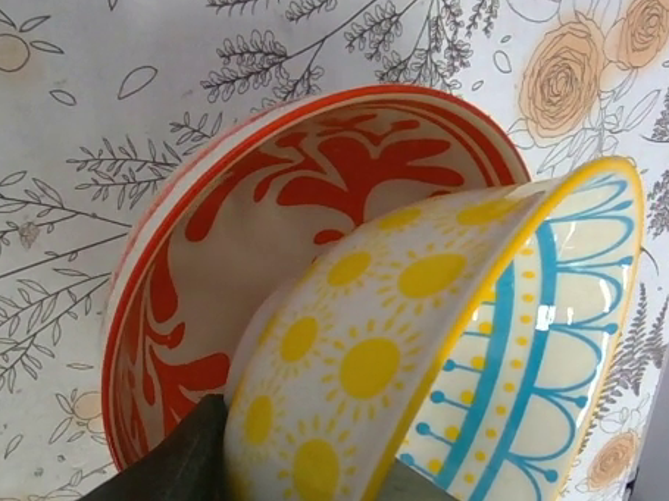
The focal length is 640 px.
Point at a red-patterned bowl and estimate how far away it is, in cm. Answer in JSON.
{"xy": [365, 149], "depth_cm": 14.3}
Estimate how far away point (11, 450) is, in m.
0.18
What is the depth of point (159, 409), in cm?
14.9
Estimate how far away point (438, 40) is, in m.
0.19
